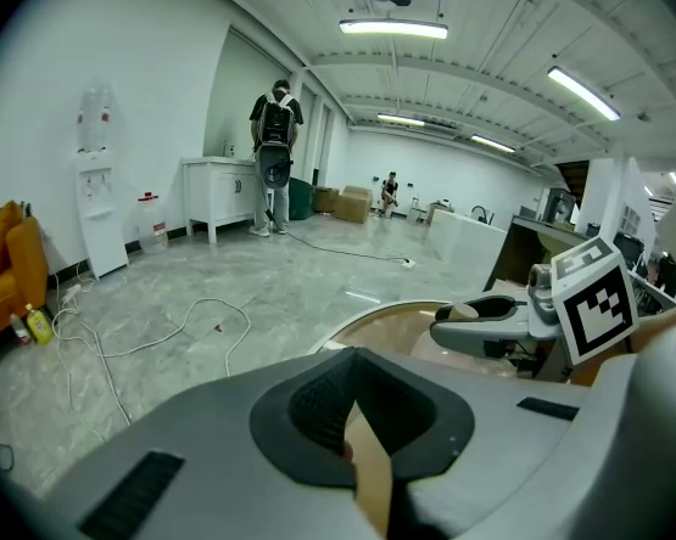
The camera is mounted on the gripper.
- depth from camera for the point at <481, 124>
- Around 2.8 meters
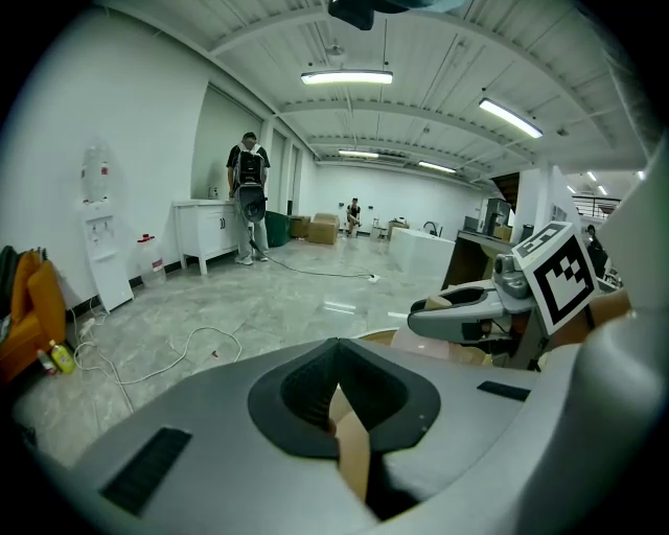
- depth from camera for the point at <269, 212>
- Around 2.4 meters
